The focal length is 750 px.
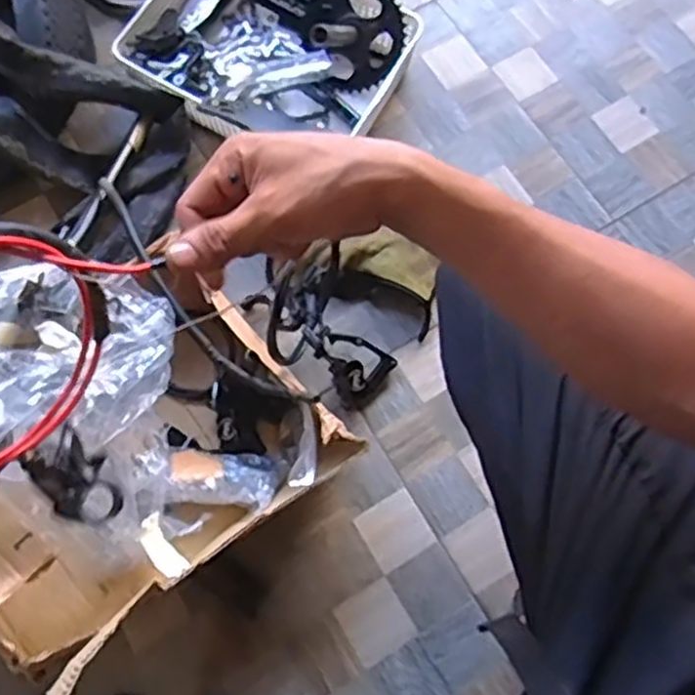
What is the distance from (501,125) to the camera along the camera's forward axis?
3.144ft

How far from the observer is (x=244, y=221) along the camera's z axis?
1.268 ft

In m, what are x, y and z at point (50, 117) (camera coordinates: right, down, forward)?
(-0.356, -0.274, 0.849)

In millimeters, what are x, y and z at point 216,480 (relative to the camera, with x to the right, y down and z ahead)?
(-133, 132, 758)

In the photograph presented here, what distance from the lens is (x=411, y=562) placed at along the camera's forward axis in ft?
2.710

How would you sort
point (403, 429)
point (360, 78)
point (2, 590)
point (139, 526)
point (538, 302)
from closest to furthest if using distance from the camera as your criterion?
point (538, 302) → point (2, 590) → point (139, 526) → point (403, 429) → point (360, 78)

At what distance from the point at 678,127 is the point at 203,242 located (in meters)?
0.818

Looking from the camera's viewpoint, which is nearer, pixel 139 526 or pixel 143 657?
pixel 139 526

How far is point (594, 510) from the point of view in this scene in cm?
53.3

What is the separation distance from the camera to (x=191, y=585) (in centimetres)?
79.0

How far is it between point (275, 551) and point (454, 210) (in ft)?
1.705

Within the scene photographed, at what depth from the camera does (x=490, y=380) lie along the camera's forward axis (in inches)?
24.23

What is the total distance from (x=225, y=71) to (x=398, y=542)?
0.611 metres

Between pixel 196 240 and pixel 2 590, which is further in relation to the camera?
pixel 2 590

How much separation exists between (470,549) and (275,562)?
209mm

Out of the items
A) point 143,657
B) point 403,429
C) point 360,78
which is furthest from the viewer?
point 360,78

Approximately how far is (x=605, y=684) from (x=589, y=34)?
2.761 feet

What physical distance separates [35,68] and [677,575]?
2.618 ft

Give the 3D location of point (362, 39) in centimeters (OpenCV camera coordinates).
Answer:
(2.0, -40.4, 94.4)

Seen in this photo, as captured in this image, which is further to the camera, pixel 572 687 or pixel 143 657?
pixel 143 657

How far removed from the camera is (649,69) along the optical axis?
1002 mm

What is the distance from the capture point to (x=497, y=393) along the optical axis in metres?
0.611

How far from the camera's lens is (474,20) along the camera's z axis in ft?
3.324
